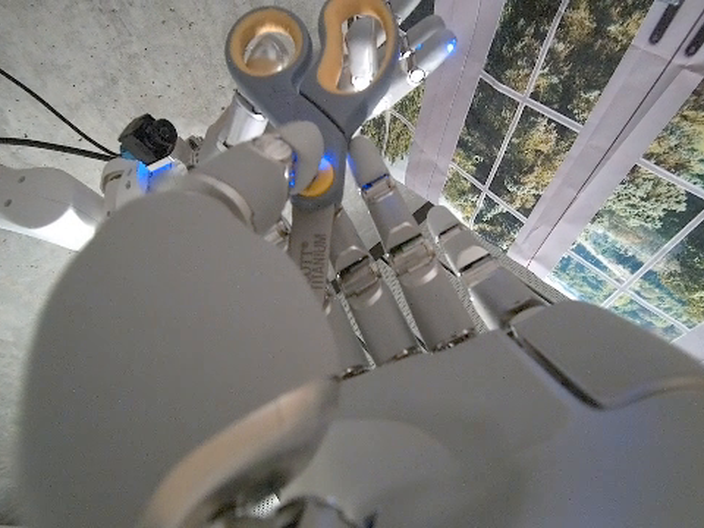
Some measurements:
Need depth of pixel column 407, row 106 from the camera.
A: 0.431m B: 0.907m C: 1.911m D: 0.205m
B
How far from the camera would you say pixel column 624, row 277 is?
A: 1.231m B: 0.607m
B
Pixel column 574, row 21 is how far from the camera?
A: 0.283m B: 0.156m C: 0.513m D: 0.928m
C
For this image, determine the depth of pixel column 591, row 214.
A: 0.605m B: 1.166m C: 4.321m D: 2.244m
A
For pixel column 405, row 63 and pixel column 481, row 222, which is farther from the camera?
A: pixel column 481, row 222 B: pixel column 405, row 63
A
What is the distance between the camera and pixel column 0, row 503?
A: 2.178m B: 9.506m C: 4.551m D: 1.043m
D
how far apart pixel column 574, row 21 and pixel column 0, row 503
A: 1.863m B: 1.294m C: 0.899m D: 2.683m
A
How far do you reckon pixel column 591, row 214 is from pixel column 624, row 277?
A: 0.128m B: 0.064m
A
